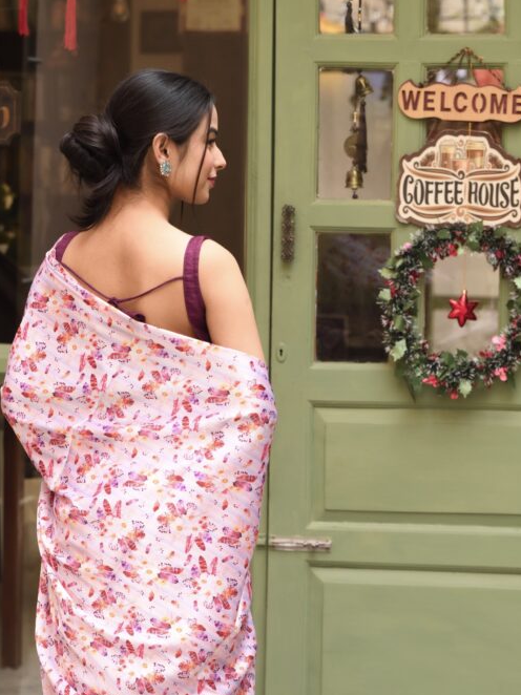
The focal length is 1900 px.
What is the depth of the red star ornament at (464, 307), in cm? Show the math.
Endpoints: (463, 290), (463, 327)
Real size ≈ 9.9 cm
Apparent size = 327 - 290 = 37 px
Depth = focal length * real size / apparent size = 1900 * 9.9 / 37 = 508.4 cm
